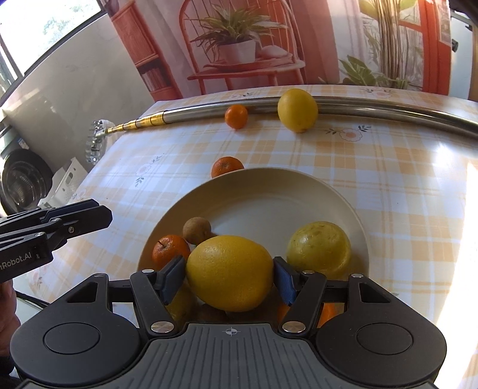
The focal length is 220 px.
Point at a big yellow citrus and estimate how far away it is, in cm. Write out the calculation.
Pixel: (230, 272)
Edges: (186, 272), (273, 274)
Size in the image = √((273 − 186)² + (274 − 272)²) = 87 px
Actual size ≈ 4.9 cm
Distance = focal length × actual size / size in the image = 220 × 4.9 / 87 = 12.4 cm
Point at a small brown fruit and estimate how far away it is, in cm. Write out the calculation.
Pixel: (197, 230)
Edges: (183, 237), (210, 223)
Size in the image = √((210 − 183)² + (237 − 223)²) = 30 px
Actual size ≈ 2.8 cm
Distance = focal length × actual size / size in the image = 220 × 2.8 / 30 = 20.5 cm
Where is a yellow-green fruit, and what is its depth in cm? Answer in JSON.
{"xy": [320, 248], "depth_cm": 13.4}
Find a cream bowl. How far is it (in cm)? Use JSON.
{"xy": [269, 175], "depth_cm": 21.6}
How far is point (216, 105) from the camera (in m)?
0.361
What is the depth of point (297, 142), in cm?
27.2
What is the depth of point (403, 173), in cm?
18.9
